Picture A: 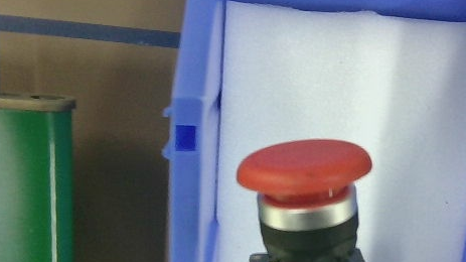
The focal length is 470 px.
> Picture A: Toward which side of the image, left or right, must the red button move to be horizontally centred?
left
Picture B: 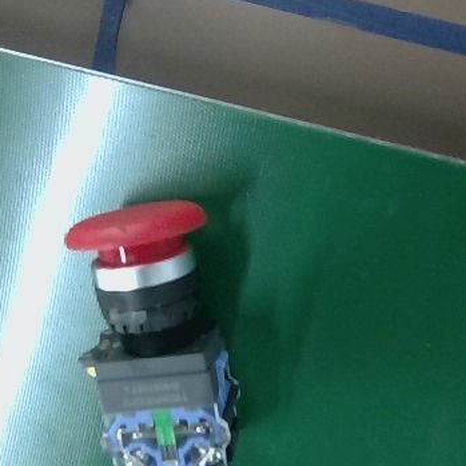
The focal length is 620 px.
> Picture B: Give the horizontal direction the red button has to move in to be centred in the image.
right
